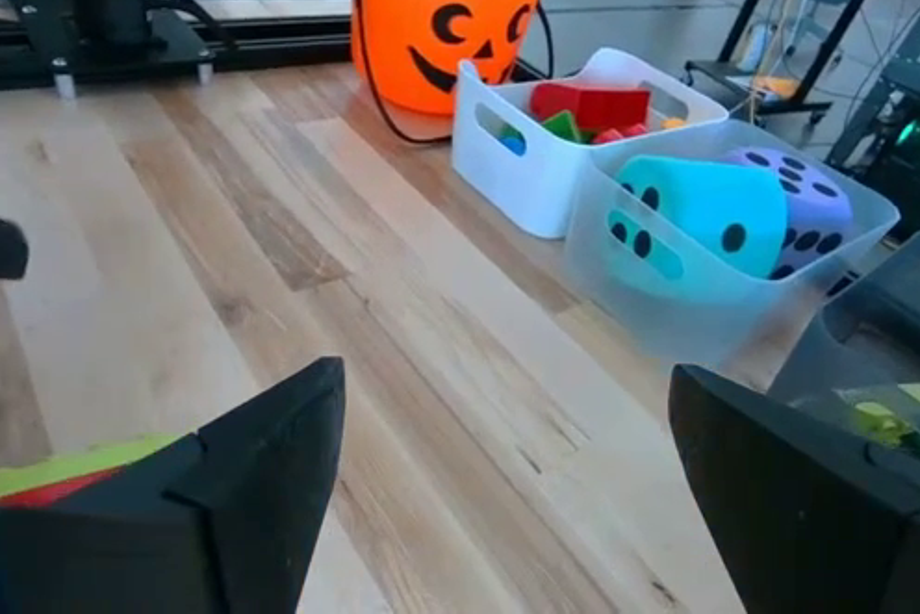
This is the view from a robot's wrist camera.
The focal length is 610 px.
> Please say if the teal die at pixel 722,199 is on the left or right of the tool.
Right.
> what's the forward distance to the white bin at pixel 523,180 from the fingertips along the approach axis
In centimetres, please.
32.3 centimetres.
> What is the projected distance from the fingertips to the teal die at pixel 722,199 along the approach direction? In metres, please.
0.239 metres.
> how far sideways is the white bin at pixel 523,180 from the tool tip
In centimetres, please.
Right by 3.7 centimetres.
